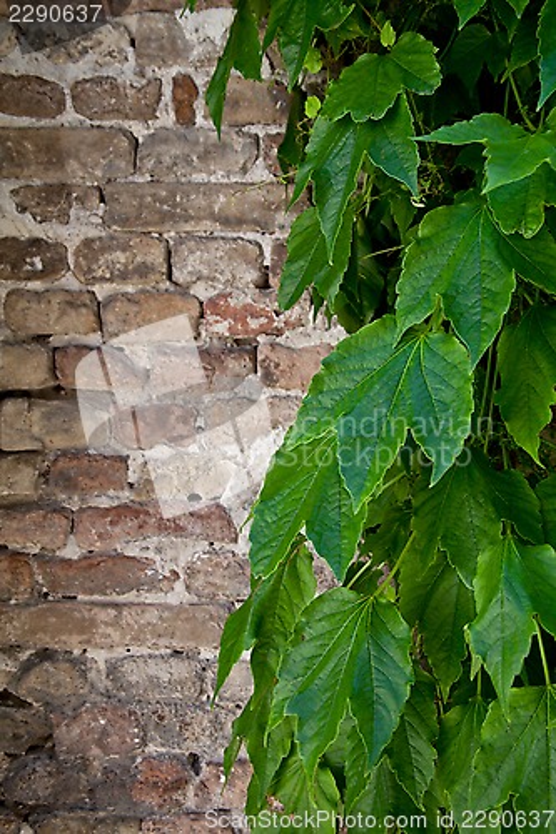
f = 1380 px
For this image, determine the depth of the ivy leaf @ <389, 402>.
1.35 metres.
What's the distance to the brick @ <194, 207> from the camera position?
1.90 metres.
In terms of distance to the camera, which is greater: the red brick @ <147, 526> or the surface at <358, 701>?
the red brick @ <147, 526>
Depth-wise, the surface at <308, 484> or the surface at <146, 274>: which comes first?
Looks like the surface at <308, 484>.
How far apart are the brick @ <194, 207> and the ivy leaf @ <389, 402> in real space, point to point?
The distance is about 0.65 metres.
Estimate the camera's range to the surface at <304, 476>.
Depth: 1.43 metres.
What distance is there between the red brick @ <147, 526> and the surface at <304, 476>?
approx 0.57 metres
